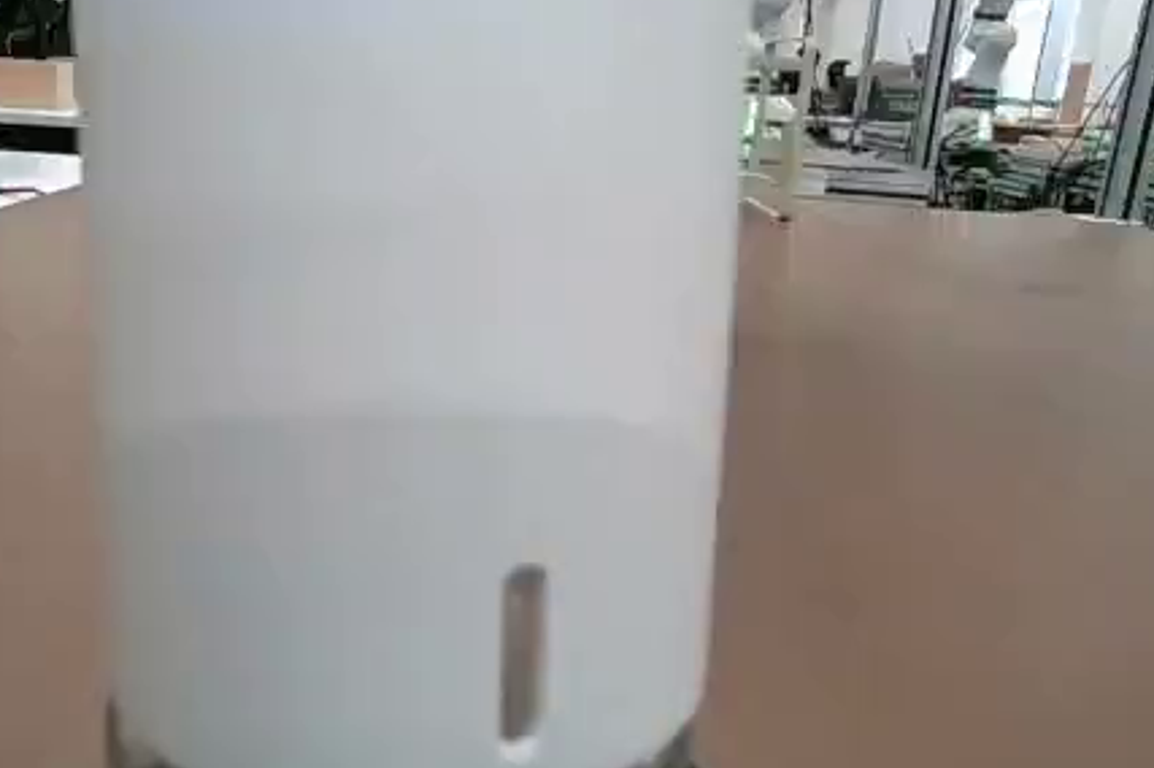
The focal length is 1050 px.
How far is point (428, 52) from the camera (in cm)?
7.8
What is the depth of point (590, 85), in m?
0.081
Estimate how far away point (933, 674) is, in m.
0.247
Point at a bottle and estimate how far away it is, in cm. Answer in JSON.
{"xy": [414, 361], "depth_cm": 8.2}
